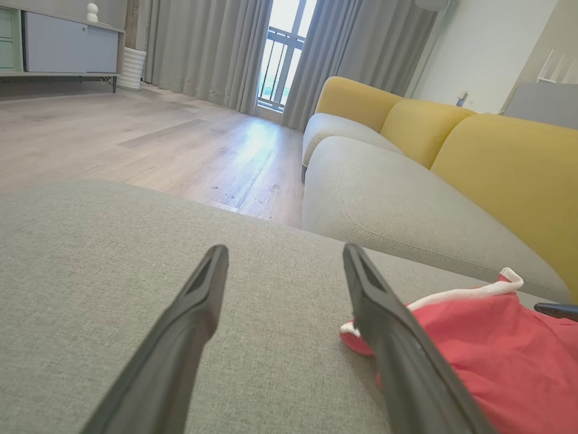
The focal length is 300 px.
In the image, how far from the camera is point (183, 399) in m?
0.063

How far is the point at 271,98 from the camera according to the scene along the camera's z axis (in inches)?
143.46

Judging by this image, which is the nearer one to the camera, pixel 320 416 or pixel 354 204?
pixel 320 416

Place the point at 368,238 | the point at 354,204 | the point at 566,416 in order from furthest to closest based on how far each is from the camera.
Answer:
the point at 354,204 → the point at 368,238 → the point at 566,416

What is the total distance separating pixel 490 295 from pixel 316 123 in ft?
6.542

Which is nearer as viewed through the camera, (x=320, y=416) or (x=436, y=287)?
(x=320, y=416)

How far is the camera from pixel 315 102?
135.28 inches

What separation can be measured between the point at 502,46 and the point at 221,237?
7.454 feet

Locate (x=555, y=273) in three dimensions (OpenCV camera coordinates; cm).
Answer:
(61.7, 13.0, 66.6)

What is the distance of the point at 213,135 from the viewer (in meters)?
2.169

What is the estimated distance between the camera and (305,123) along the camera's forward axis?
352.5 centimetres

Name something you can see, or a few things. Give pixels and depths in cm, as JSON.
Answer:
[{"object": "yellow-backed sofa", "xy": [560, 181], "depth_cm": 79.9}]

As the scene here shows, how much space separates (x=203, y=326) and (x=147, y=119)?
2.343m

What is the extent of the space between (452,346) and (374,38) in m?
3.661

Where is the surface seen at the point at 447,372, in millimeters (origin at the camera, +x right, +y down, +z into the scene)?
(34, 33, 60)

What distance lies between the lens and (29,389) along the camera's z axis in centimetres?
13.9

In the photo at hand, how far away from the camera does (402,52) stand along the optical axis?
320.7 cm

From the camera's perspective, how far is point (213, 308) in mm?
82
